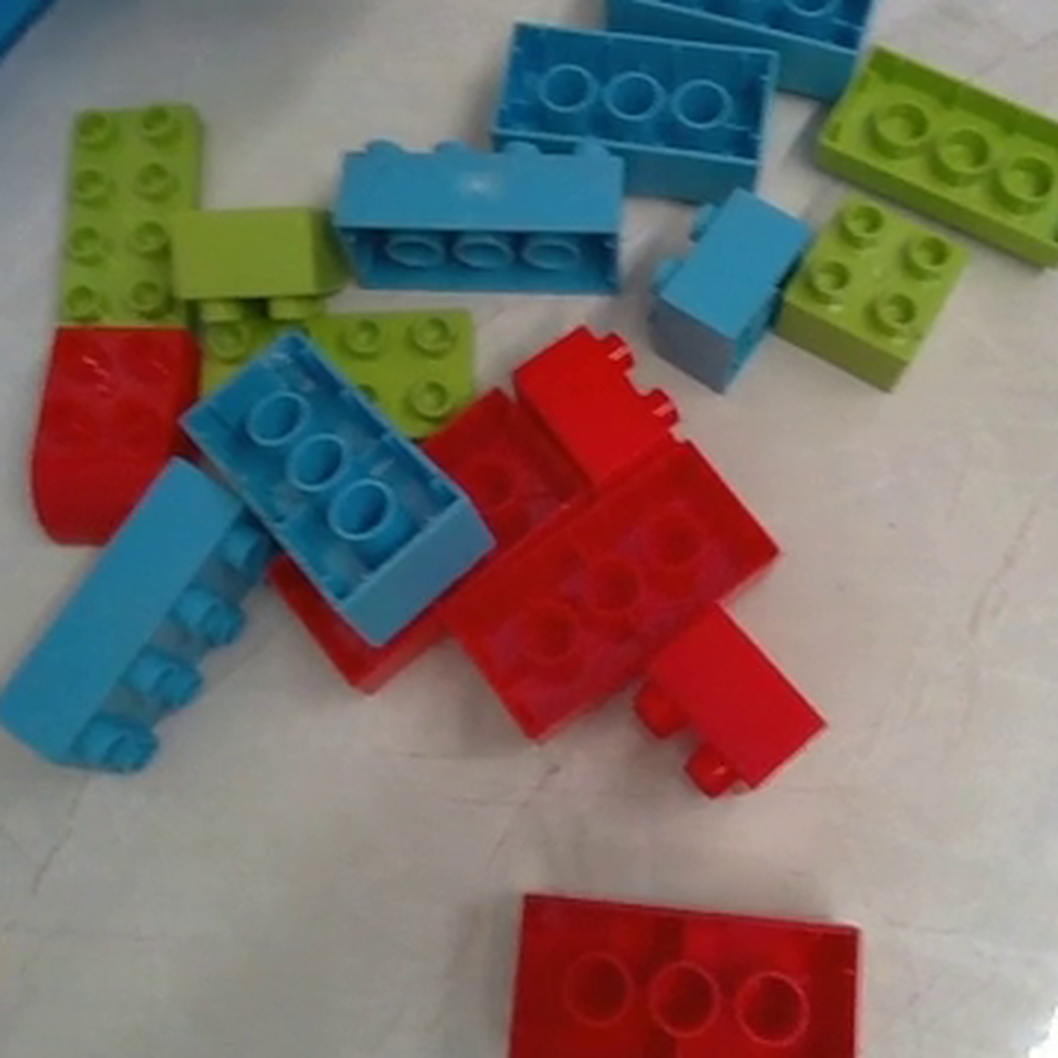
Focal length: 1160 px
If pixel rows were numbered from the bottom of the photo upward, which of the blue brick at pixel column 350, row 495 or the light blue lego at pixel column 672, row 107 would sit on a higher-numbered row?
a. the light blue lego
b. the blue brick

a

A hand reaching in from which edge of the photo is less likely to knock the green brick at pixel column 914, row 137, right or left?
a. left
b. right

a

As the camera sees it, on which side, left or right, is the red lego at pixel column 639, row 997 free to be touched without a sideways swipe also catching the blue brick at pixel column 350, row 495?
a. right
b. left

a

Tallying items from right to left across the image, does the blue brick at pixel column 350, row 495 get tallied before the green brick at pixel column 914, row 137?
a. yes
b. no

b

